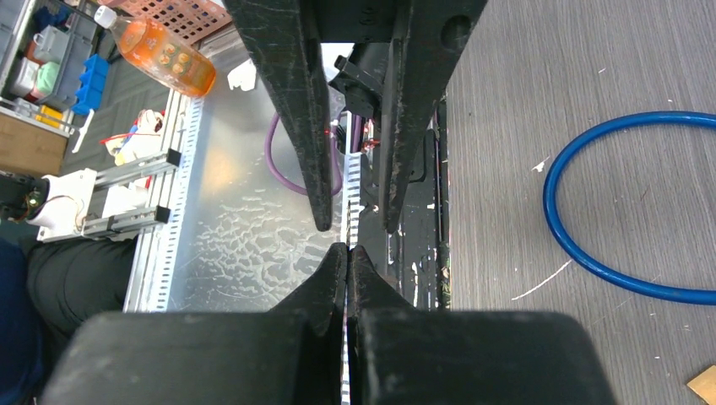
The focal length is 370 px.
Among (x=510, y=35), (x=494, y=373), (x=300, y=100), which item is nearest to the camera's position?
(x=494, y=373)

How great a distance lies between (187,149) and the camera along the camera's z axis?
0.706 m

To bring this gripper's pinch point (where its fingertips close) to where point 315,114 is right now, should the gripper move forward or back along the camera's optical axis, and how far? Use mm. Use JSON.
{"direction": "back", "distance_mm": 38}

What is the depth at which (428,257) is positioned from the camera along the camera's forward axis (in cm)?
42.1

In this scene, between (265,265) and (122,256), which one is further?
(122,256)

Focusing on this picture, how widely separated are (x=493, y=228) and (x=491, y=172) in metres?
0.065

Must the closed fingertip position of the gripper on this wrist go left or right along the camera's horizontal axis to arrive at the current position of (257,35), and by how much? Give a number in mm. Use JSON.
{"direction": "left", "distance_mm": 22}

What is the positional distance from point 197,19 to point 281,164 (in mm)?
407

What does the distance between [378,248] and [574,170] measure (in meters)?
0.229

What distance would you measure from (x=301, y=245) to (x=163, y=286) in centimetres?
29.4

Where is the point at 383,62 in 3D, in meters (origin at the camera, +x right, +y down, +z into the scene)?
(0.030, -0.145, 0.363)

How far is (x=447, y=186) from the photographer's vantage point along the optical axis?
0.435m

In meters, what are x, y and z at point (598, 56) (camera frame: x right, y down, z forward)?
(0.265, -0.163, 0.392)

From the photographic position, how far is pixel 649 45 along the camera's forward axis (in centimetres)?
37.0

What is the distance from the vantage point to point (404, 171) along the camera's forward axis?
12.5cm

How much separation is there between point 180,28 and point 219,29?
7.8 centimetres

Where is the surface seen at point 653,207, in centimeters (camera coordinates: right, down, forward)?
(27.5, 0.0, 33.1)

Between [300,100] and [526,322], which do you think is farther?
[300,100]

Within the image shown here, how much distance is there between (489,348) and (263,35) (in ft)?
0.296

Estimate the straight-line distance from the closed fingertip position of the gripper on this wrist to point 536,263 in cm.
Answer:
28.8

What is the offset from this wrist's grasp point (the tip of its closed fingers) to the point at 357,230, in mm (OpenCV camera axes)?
(8, 13, 322)

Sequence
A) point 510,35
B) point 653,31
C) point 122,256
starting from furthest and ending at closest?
point 122,256
point 510,35
point 653,31

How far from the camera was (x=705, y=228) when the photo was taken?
12.20 inches

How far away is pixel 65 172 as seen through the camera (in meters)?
2.885

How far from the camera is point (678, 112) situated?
334mm

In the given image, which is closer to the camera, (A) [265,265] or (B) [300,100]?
(B) [300,100]

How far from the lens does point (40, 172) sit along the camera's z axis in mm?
2819
